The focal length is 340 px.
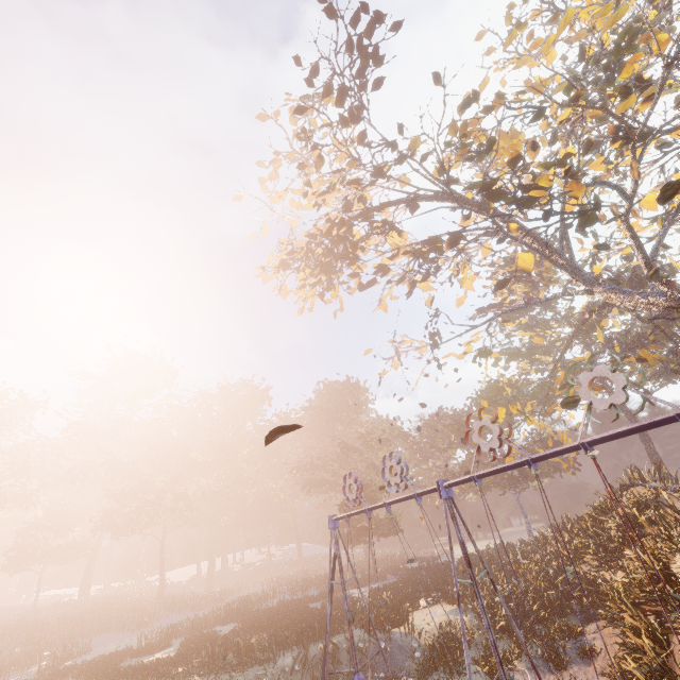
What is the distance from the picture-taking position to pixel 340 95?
13625 millimetres

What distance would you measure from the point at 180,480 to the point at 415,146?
54.0 metres

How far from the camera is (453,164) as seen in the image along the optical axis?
55.3 ft

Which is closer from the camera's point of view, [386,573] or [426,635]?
[426,635]

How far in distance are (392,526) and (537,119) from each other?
33.6 m

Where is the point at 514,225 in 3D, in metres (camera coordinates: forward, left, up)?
(14.97, -7.69, 5.03)

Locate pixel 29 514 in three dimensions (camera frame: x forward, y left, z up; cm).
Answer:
(6344, 5799, -3261)

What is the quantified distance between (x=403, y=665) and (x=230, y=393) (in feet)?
188

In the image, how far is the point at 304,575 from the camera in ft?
170

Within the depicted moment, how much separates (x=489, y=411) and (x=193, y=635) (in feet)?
118

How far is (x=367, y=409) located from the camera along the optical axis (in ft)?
189

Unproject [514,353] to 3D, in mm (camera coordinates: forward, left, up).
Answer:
(35875, -18442, -1401)

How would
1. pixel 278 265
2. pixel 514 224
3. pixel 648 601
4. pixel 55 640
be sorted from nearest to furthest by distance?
pixel 648 601, pixel 514 224, pixel 278 265, pixel 55 640

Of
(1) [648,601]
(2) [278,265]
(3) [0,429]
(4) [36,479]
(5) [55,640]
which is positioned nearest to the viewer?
(1) [648,601]

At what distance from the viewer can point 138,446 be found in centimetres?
5691

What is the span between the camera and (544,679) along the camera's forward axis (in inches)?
478

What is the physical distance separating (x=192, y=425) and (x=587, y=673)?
2420 inches

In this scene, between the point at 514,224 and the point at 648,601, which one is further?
the point at 514,224

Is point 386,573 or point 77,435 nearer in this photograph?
point 386,573

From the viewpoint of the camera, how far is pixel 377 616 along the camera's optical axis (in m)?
16.9

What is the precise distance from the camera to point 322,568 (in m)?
58.2

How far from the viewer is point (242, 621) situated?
2716 centimetres

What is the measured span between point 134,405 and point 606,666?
6840 centimetres
